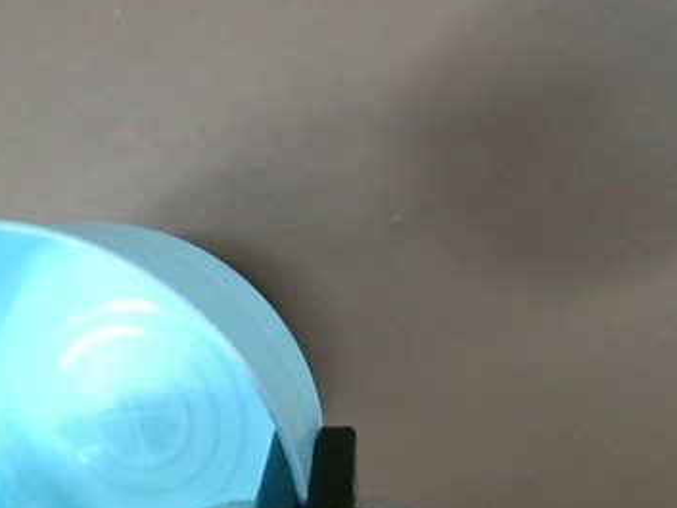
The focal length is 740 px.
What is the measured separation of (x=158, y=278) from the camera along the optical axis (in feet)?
0.506

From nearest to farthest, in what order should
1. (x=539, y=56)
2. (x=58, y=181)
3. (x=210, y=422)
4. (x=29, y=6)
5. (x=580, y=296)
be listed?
(x=210, y=422) → (x=539, y=56) → (x=580, y=296) → (x=29, y=6) → (x=58, y=181)

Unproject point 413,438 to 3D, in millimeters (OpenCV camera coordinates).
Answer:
(35, 85, 350)

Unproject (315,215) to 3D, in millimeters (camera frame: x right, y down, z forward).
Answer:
(-10, -17, 329)

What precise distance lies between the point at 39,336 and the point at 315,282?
14.8cm

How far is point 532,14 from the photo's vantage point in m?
0.276

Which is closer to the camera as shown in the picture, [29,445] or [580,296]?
[29,445]

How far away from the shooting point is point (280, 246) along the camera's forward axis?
0.337 m

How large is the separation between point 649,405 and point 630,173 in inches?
3.98

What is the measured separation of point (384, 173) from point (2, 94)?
0.604ft

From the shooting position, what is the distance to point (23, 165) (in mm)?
356

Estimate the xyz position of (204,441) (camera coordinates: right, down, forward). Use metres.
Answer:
(-0.037, 0.052, 0.212)

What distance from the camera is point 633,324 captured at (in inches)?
11.98

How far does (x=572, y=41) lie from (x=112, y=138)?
20.6 centimetres

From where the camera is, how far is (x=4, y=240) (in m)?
0.184

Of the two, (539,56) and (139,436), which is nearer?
(139,436)

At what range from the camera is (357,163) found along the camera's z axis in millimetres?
315

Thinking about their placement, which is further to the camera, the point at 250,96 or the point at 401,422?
the point at 401,422

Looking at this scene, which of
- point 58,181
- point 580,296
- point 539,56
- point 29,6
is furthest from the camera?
point 58,181

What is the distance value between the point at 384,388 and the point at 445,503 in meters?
0.064

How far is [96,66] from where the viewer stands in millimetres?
331

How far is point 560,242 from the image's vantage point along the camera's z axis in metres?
0.302

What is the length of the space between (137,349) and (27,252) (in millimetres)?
39
